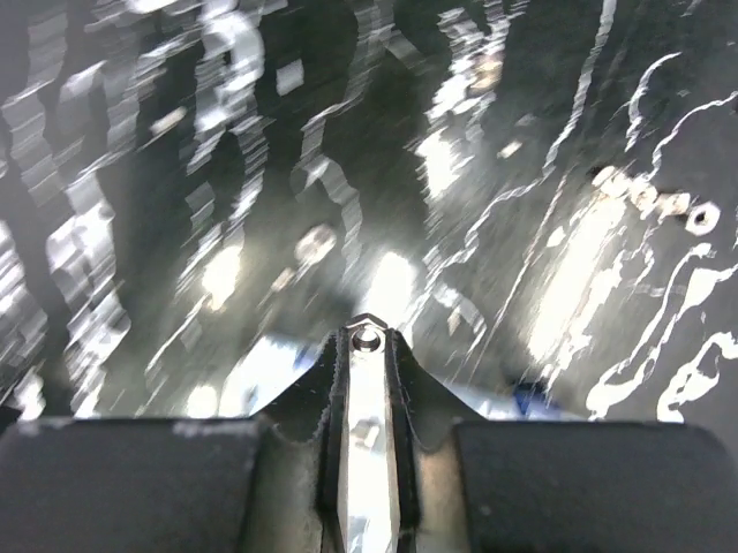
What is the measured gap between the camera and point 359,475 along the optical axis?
0.273 meters

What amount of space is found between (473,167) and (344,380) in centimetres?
13.9

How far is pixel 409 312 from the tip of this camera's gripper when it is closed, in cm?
8.9

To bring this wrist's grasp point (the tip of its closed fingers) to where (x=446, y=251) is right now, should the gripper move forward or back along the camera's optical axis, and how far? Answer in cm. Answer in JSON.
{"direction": "forward", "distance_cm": 7.3}

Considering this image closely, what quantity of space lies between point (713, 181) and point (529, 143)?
87 millimetres

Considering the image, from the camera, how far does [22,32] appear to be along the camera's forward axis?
19.0 cm

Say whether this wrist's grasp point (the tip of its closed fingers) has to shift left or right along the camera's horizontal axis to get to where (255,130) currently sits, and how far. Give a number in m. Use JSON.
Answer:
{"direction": "left", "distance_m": 0.051}

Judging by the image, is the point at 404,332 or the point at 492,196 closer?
the point at 492,196

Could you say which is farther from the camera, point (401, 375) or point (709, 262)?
point (709, 262)

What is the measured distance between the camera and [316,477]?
0.054 m

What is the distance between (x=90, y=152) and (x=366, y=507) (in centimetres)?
25.4

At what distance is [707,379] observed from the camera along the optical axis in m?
0.246

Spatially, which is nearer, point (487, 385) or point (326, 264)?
point (326, 264)

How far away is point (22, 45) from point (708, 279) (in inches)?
13.18

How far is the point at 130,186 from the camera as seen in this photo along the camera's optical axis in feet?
0.704

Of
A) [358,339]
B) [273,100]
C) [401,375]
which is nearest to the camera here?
[401,375]

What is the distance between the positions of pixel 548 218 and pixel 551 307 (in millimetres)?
48

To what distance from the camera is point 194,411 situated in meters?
0.267

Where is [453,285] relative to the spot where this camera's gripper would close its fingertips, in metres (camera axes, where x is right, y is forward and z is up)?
(0.042, 0.080, 0.017)

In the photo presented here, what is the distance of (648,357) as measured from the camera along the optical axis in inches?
9.51

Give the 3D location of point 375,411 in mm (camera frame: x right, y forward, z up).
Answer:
(1, 260, -75)

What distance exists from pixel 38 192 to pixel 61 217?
15 millimetres

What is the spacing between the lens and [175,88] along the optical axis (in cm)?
19.7

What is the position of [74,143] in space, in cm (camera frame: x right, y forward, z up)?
(-13.9, 20.7, 6.4)

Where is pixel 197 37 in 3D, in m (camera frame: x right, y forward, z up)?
(-0.074, 0.189, 0.103)

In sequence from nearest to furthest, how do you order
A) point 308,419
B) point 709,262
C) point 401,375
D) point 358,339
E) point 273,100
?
point 308,419, point 401,375, point 358,339, point 273,100, point 709,262

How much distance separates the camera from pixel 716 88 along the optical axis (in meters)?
0.189
